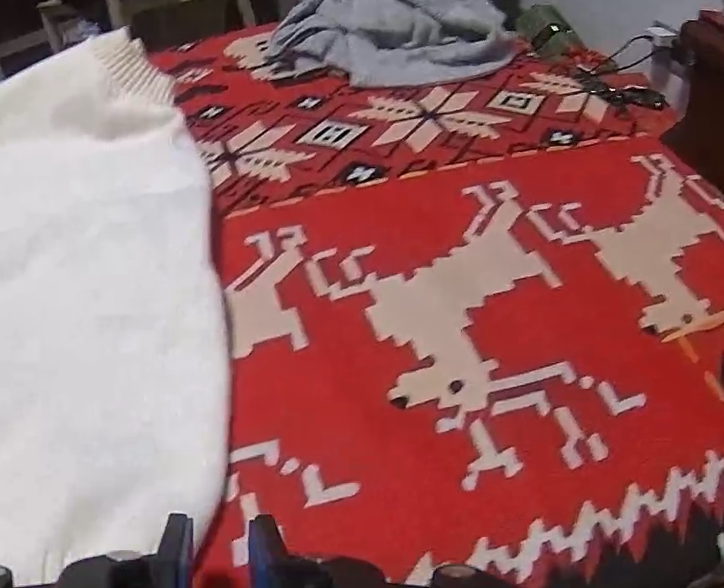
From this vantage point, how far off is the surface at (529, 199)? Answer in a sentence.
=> The surface at (529, 199) appears at a camera distance of 30.9 cm.
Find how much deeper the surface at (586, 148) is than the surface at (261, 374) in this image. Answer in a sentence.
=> From the viewpoint, the surface at (586, 148) is farther than the surface at (261, 374) by approximately 11.7 cm.
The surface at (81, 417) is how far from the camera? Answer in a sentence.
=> The camera sees the surface at (81, 417) at a depth of 20.8 cm.
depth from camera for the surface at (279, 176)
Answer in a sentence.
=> In this image, the depth of the surface at (279, 176) is roughly 33.6 cm.
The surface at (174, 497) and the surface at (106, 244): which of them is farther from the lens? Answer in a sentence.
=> Checking the surface at (174, 497) against the surface at (106, 244), the farther from the camera turns out to be the surface at (106, 244).
